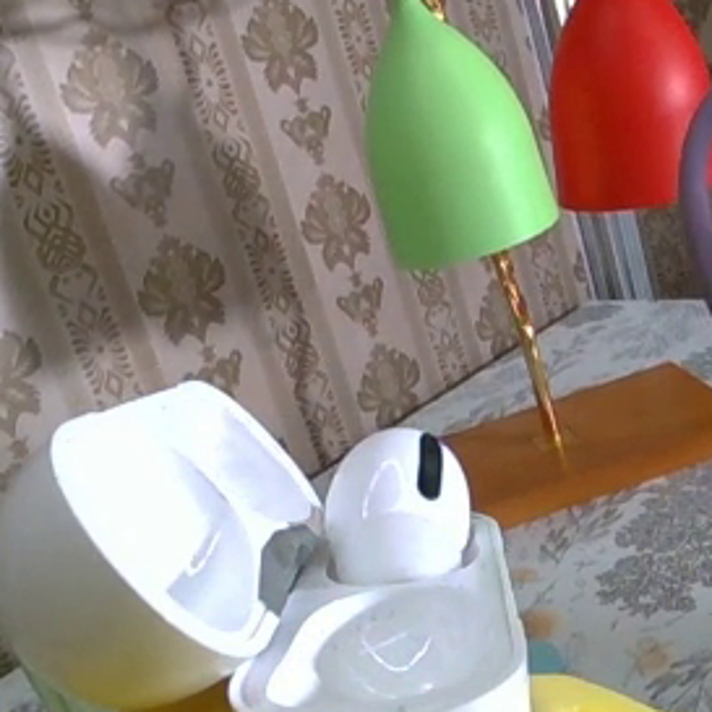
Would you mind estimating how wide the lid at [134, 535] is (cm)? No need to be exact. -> 2
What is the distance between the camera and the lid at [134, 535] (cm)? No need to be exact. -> 7
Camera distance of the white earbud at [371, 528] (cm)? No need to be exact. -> 8
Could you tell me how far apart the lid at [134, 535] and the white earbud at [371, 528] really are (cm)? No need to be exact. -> 2
